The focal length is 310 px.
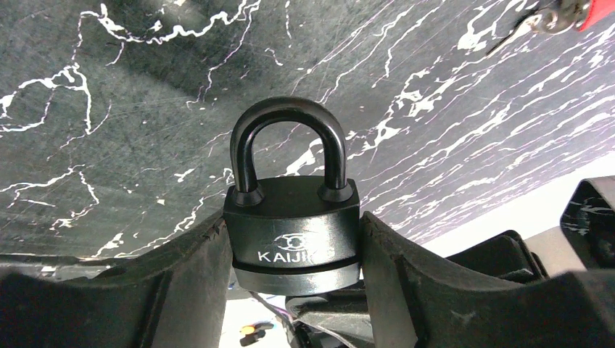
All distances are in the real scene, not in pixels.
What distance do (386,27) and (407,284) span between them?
130mm

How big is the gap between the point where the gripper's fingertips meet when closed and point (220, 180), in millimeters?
95

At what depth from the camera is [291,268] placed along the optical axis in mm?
126

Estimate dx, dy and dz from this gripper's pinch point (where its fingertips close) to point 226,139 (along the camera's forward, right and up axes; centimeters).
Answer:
(4.0, -4.3, 4.0)

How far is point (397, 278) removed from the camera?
0.083m

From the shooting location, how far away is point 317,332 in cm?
49.2

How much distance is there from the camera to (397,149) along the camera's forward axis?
0.270 metres

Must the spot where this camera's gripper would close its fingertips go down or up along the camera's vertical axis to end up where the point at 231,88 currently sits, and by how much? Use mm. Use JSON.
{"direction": "up", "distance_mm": 62}

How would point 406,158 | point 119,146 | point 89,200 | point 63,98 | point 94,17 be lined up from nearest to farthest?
point 94,17
point 63,98
point 119,146
point 89,200
point 406,158

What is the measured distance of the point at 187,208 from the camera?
243 mm

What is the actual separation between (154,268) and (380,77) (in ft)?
0.525

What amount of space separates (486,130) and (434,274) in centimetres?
27.4

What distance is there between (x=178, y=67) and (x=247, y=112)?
5.7 centimetres

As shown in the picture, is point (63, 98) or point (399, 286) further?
point (63, 98)

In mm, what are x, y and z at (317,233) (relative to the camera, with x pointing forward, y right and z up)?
(119, 6, -21)

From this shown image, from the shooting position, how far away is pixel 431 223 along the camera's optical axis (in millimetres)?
540

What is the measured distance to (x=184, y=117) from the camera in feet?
0.540

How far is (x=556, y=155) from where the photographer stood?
0.436m

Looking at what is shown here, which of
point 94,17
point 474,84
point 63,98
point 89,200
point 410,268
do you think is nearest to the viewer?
point 410,268

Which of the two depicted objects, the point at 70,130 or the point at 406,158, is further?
the point at 406,158

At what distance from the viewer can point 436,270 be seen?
7.6 centimetres

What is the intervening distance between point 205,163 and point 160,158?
2.8 centimetres

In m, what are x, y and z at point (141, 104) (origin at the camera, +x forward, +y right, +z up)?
(0.149, -0.077, 0.035)

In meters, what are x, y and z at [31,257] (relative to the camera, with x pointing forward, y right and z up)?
(0.235, -0.206, -0.061)

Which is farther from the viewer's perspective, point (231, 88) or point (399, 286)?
point (231, 88)

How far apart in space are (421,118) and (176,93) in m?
0.177

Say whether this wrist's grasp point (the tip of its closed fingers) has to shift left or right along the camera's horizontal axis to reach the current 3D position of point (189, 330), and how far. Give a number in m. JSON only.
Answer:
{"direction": "left", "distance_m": 0.027}
